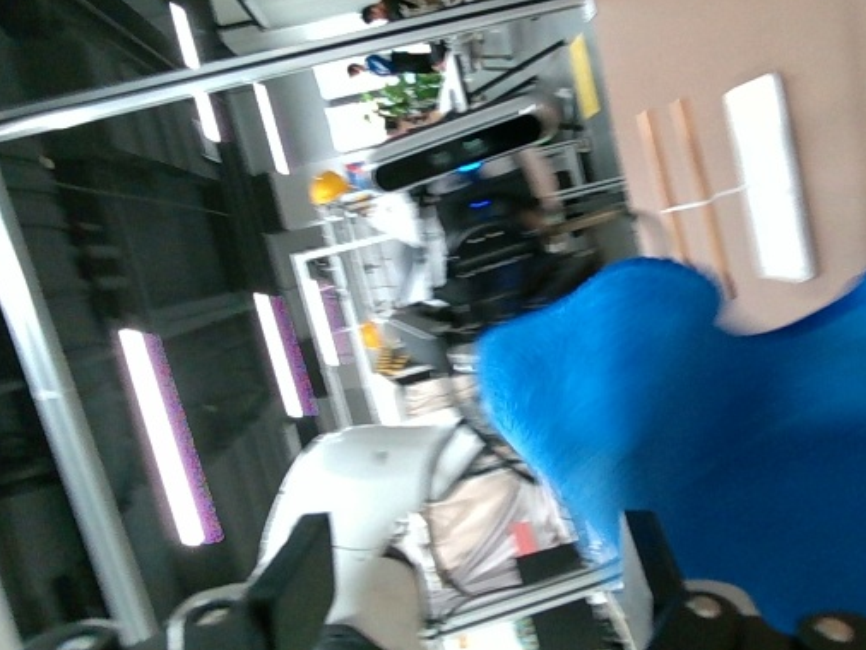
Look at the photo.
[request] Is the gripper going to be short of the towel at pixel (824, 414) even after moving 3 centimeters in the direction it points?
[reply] yes
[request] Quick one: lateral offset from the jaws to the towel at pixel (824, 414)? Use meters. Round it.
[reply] right 0.12 meters
